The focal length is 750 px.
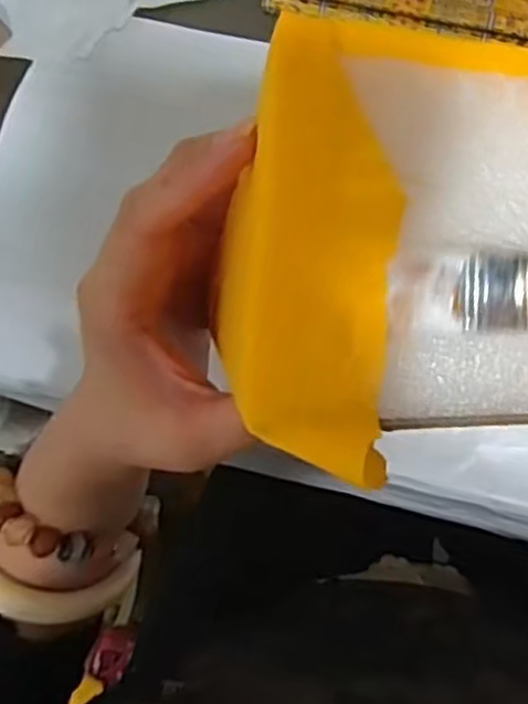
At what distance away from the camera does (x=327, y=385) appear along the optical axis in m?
0.22

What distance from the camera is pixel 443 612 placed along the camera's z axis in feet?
1.33

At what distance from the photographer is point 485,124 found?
0.20m

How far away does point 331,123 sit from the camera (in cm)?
19.5

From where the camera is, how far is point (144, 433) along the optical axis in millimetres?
280

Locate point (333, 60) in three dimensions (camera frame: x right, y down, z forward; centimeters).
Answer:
(1.8, -7.8, 19.1)

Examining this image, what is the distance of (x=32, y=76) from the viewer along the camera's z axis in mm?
512

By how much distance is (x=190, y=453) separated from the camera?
27.3 cm

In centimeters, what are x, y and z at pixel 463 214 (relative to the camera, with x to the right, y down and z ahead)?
(5.7, -4.0, 20.8)

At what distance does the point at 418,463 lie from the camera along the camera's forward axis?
0.45 metres

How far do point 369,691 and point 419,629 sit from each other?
0.07 meters

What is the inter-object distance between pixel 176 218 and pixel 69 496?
0.14 m

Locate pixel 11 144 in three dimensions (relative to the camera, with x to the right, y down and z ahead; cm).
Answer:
(-15.7, -13.7, 51.0)

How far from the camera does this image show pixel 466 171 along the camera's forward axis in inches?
8.11
